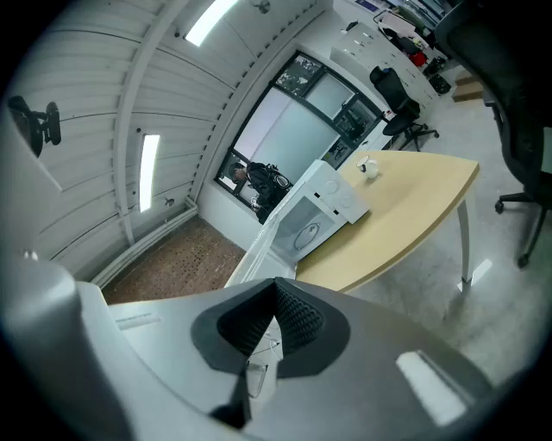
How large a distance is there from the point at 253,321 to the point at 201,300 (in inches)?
1.58

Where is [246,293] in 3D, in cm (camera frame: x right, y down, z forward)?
(-2.0, 5.0, 7.8)

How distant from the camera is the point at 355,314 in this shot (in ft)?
0.171

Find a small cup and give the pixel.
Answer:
[368,166]

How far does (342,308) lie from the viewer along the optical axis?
0.193 ft

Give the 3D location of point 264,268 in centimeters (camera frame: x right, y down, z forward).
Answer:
(-5.0, 20.5, 50.5)

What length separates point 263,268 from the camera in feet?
1.647

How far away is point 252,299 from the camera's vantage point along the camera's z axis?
76 mm

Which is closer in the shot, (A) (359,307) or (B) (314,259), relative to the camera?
(A) (359,307)

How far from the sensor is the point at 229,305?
2.46 inches

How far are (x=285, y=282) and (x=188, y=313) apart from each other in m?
0.070

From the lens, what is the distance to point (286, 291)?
8.6cm

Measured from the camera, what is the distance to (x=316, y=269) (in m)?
0.485

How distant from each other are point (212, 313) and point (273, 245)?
0.587 metres

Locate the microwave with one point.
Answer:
[324,212]

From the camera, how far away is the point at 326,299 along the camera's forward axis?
7.0 cm

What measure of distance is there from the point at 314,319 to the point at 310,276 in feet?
1.559

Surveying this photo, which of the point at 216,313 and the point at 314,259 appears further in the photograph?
the point at 314,259
